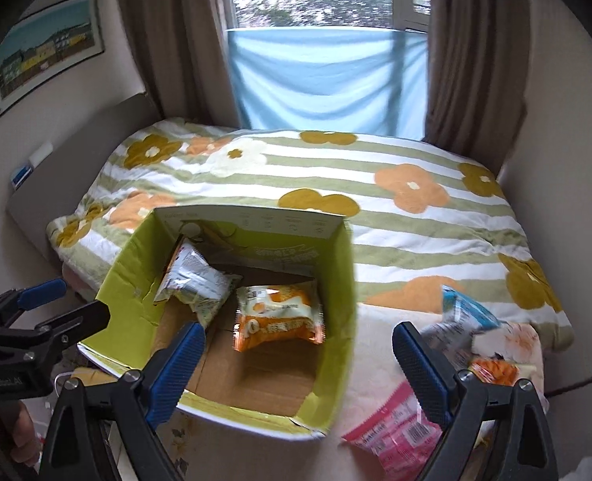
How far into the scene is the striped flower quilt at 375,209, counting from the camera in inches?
29.5 inches, roughly.
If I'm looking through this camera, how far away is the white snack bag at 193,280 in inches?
Its depth is about 12.2 inches.
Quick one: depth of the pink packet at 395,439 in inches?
Its depth is about 6.7 inches.
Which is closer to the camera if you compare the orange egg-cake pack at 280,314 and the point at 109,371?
I'd say the point at 109,371.
